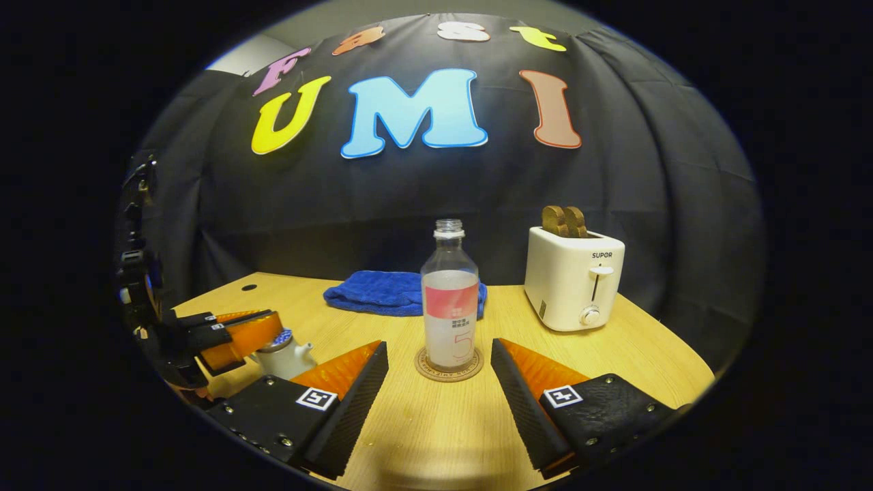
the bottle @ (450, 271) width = 51 mm
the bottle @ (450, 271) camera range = 187 mm
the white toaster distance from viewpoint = 242 mm
